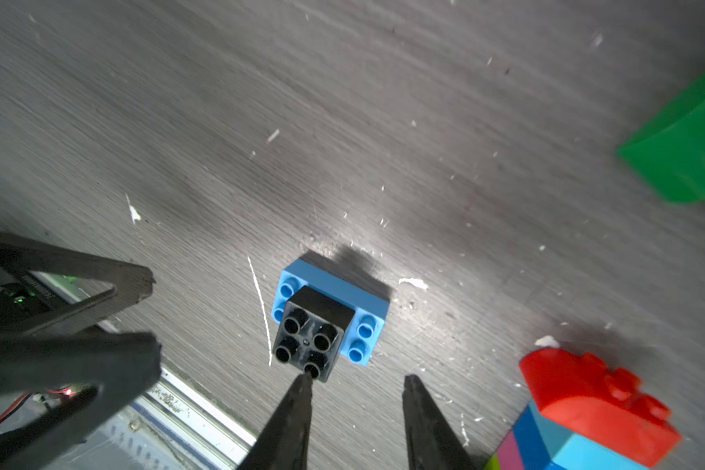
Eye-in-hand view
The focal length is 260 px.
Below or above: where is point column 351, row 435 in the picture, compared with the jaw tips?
Point column 351, row 435 appears below the jaw tips in the picture.
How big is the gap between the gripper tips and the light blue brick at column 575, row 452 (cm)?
That's about 10.5 cm.
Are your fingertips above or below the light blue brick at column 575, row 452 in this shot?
The fingertips appear above the light blue brick at column 575, row 452 in the shot.
